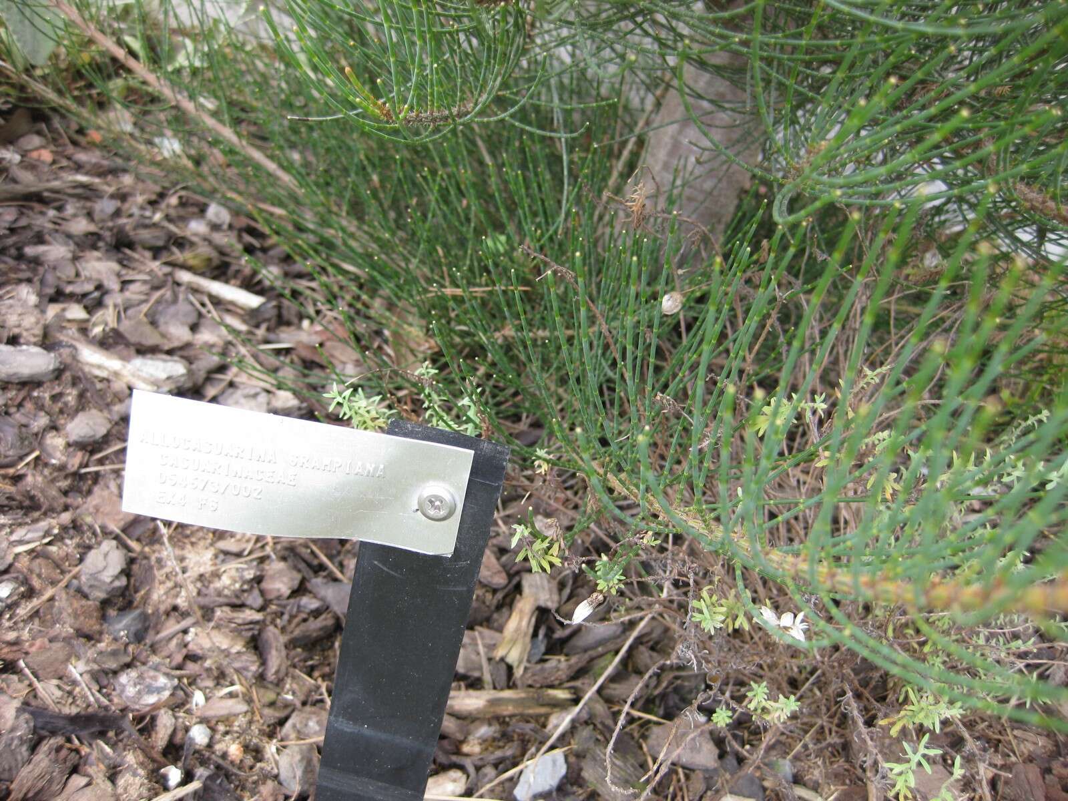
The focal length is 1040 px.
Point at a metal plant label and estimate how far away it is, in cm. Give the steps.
Position in the image: (290, 476)
Edge pixels: (126, 451), (462, 502)
Size in pixels = √((462 - 126)² + (502 - 451)²) = 340 px
Actual size ≈ 10.1 cm
Depth = focal length × actual size / size in pixels = 1040 × 10.1 / 340 = 30.9 cm
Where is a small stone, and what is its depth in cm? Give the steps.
Position in the image: (690, 751)
Edge pixels: (649, 731), (719, 759)
Size in pixels = √((719 - 649)² + (759 - 731)²) = 75 px
Actual size ≈ 2.5 cm
Depth = focal length × actual size / size in pixels = 1040 × 2.5 / 75 = 34.7 cm
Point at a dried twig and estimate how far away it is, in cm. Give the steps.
Position in the image: (594, 687)
Edge pixels: (539, 757), (651, 614)
Size in pixels = √((651 - 539)² + (757 - 614)²) = 182 px
Actual size ≈ 6.4 cm
Depth = focal length × actual size / size in pixels = 1040 × 6.4 / 182 = 36.6 cm
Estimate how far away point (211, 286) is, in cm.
47.7
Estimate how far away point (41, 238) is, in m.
0.458
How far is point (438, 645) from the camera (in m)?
0.322
